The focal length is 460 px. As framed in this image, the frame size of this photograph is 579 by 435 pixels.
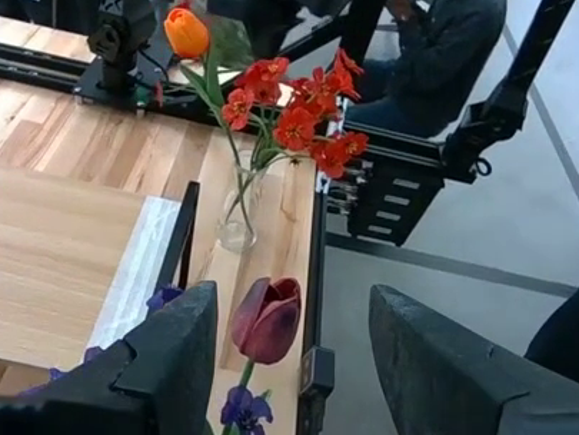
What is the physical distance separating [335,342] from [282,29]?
121.7 centimetres

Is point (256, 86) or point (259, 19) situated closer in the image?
point (256, 86)

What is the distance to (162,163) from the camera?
2.333 feet

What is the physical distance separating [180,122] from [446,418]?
76.5 centimetres

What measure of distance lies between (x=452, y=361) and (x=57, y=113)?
0.798m

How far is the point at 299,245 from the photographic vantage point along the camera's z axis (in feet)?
2.194

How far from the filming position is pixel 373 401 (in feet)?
4.804

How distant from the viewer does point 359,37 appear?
65.2 centimetres

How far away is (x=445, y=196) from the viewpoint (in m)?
2.191

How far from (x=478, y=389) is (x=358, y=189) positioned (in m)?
0.820

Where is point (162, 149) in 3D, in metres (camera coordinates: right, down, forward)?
(-0.205, -0.109, 0.733)

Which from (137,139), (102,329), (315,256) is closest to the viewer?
(102,329)

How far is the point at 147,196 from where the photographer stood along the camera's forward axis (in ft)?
1.545

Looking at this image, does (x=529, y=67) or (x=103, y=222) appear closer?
(x=103, y=222)

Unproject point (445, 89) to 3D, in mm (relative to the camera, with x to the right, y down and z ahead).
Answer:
(515, -426, 1583)

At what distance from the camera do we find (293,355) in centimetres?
54.8

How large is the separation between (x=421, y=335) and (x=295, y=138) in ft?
1.131

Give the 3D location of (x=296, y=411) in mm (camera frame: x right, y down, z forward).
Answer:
(7, 213, 506)

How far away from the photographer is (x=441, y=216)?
2.095m

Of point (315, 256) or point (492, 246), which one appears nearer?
point (315, 256)

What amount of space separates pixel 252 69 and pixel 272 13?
0.181 m

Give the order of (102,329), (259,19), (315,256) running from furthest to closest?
(315,256) → (259,19) → (102,329)

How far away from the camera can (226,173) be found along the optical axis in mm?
728
